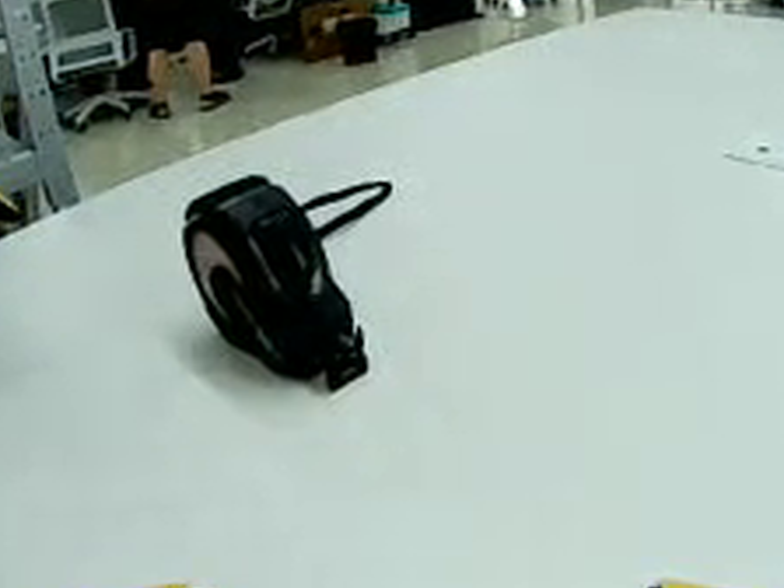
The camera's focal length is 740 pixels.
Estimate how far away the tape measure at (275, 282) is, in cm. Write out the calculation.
True size ~ 8.1 cm
Edges: (266, 364), (286, 194)
Size in the image = sqrt((286 - 266)**2 + (364 - 194)**2) = 171 px
Distance from the camera = focal length * true size / size in the image = 740 * 8.1 / 171 = 35.1 cm
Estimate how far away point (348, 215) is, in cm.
50.3
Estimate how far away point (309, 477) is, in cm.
28.1
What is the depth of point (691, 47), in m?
0.881
